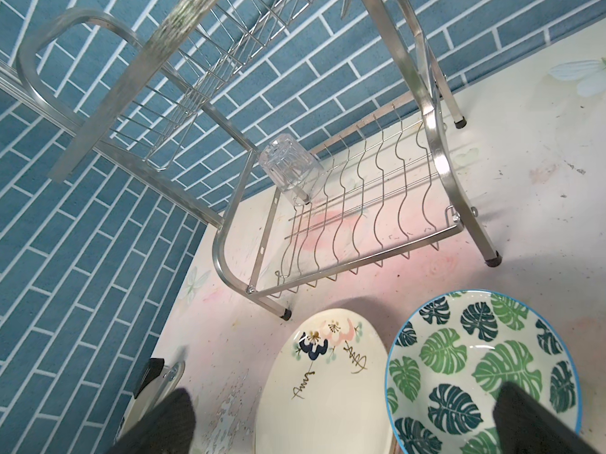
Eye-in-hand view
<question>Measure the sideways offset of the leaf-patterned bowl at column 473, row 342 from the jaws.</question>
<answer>Right 11.4 centimeters</answer>
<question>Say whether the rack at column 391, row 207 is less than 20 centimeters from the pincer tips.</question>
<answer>No</answer>
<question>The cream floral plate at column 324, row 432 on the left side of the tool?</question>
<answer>Yes</answer>
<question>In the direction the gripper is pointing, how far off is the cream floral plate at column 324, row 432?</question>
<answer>13.6 centimeters</answer>
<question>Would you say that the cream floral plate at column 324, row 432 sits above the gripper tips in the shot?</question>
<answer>No</answer>
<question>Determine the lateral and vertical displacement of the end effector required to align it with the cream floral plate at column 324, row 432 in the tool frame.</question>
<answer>Left 1.4 centimeters, then down 24.2 centimeters</answer>
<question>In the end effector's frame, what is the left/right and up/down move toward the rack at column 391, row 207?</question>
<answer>Right 8.6 centimeters, then down 10.4 centimeters</answer>
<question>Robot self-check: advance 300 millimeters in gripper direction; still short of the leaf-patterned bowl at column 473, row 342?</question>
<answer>No</answer>
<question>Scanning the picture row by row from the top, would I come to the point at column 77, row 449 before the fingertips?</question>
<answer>No</answer>
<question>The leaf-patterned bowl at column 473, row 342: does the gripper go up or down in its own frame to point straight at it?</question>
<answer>Down</answer>
